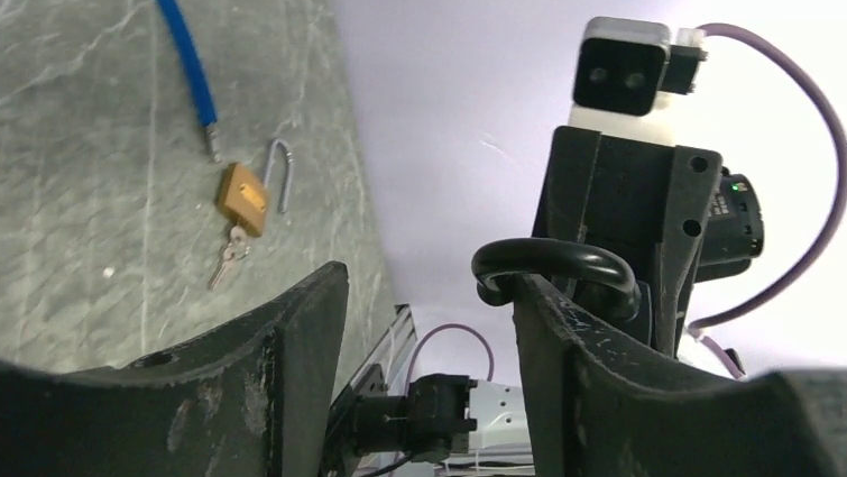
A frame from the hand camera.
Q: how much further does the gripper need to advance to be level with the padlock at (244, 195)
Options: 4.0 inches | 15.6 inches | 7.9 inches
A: 7.9 inches
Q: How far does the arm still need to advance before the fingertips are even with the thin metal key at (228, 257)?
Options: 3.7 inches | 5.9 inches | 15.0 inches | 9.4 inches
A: 5.9 inches
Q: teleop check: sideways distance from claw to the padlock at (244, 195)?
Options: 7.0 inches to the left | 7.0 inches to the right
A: 7.0 inches to the left
